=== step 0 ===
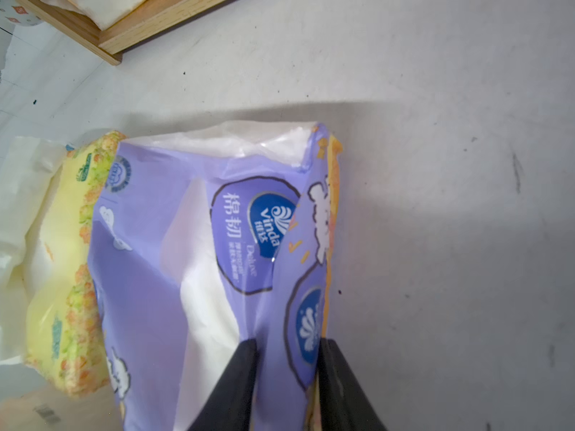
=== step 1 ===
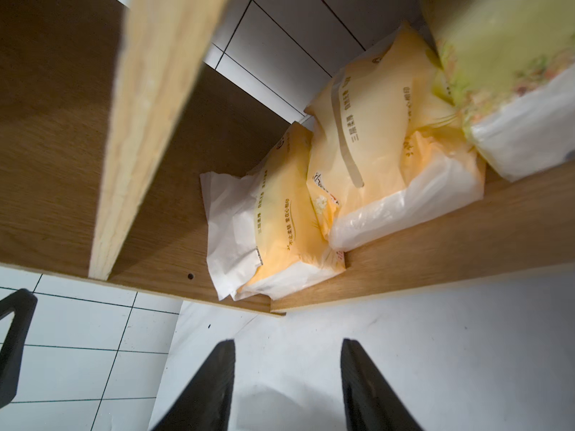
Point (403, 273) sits 5.8 in from the camera.
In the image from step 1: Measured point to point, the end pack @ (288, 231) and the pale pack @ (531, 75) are 5.2 in apart.
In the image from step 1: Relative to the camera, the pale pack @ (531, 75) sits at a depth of 3.2 in.
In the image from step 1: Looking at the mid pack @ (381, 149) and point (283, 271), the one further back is point (283, 271).
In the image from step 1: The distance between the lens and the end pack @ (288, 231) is 6.6 in.
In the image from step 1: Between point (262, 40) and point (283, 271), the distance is 13.0 in.
